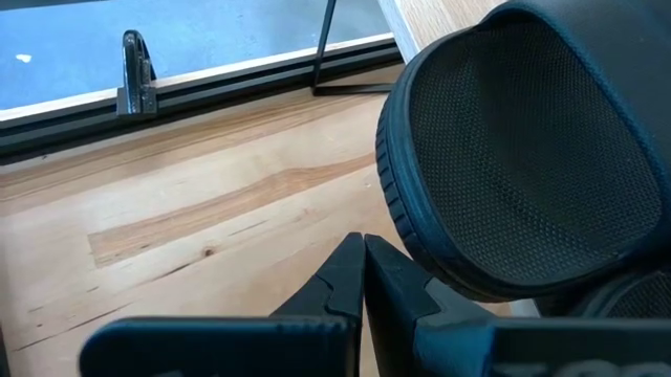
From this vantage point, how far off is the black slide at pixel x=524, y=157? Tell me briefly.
Roughly 4.3 inches.
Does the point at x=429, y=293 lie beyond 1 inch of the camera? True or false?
True.
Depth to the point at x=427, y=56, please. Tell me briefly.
Close to 4.3 inches.
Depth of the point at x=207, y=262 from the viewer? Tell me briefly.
About 9.1 inches.
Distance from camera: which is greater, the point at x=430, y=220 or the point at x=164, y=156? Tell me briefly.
I think the point at x=164, y=156.
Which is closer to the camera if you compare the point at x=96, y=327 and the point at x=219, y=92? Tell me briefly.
The point at x=96, y=327 sits closer.
